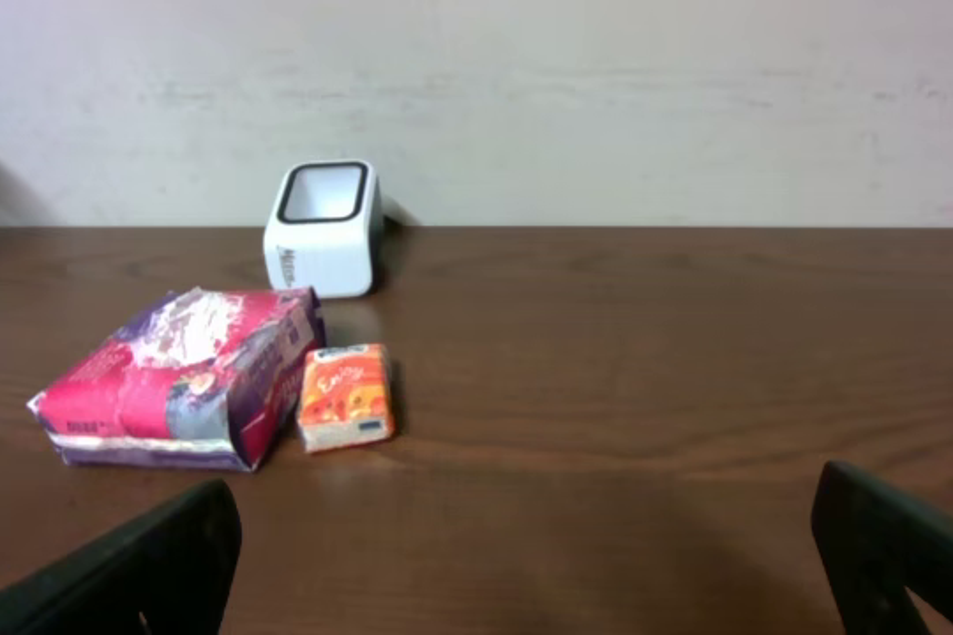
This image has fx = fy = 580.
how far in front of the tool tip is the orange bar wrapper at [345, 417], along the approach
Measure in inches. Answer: Approx. 7.8 inches.
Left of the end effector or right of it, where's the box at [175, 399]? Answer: Left.
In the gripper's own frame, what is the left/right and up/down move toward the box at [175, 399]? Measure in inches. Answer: Left: 7.0 inches and down: 3.7 inches.
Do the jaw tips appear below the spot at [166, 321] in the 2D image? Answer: Yes.
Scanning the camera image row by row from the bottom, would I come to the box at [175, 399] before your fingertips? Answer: No.
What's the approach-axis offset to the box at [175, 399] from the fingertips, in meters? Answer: Approx. 0.180 meters.
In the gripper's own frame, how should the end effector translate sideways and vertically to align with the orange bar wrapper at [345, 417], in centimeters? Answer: Left: 9.6 centimeters and down: 11.5 centimeters.
